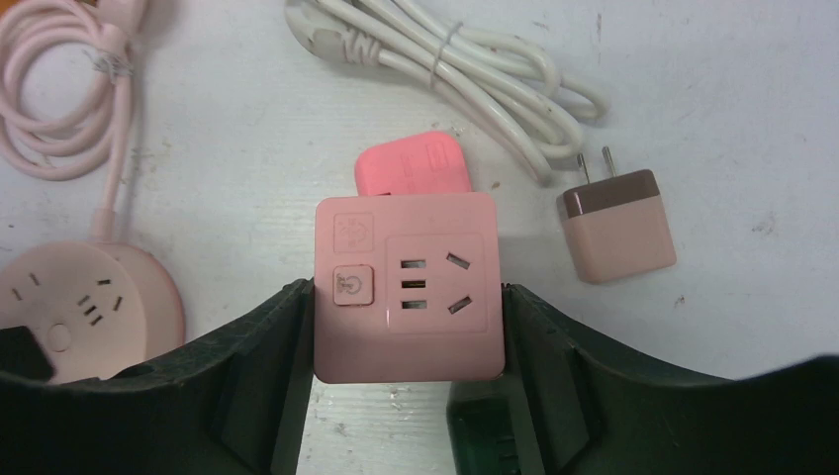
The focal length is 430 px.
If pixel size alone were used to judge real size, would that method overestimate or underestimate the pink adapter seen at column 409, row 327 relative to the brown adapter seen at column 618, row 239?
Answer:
overestimate
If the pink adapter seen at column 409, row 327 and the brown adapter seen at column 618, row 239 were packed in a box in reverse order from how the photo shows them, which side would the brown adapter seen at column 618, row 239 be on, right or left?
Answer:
left
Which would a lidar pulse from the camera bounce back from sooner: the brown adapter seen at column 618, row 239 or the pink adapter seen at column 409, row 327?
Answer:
the pink adapter
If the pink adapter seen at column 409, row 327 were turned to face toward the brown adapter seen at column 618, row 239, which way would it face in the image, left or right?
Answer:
right
